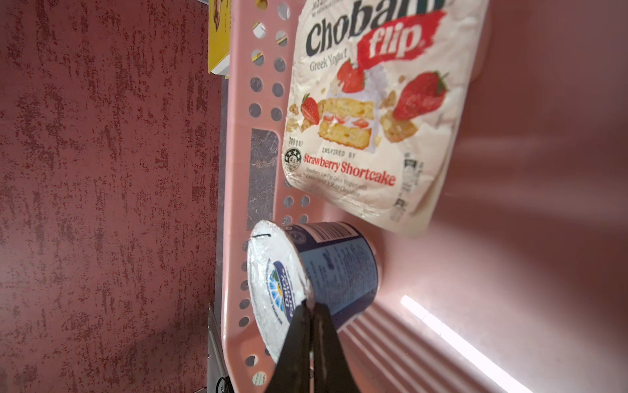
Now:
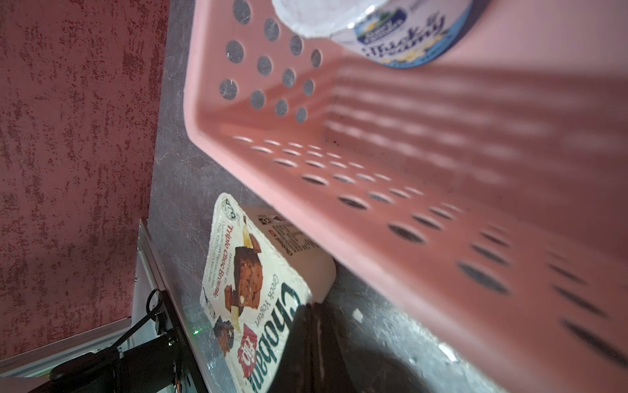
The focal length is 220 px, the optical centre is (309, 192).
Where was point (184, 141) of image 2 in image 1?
hidden
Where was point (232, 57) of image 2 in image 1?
[243, 306]
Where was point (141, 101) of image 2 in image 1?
[205, 215]
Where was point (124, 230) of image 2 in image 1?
[198, 314]
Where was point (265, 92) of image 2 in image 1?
hidden
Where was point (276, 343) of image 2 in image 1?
out of view
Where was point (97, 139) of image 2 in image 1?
[178, 250]
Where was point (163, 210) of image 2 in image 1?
hidden
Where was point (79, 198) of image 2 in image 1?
[168, 295]
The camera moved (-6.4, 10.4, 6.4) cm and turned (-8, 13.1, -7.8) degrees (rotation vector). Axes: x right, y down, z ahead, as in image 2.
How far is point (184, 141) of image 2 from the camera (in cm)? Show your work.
Match in image 1: hidden, so can't triangulate
Depth by eye ~ 32.7 cm
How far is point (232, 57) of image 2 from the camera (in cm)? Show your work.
Match in image 1: (243, 306)
Lens distortion: small, but non-square pixels can throw off triangulation
Depth by eye ~ 9.6 cm
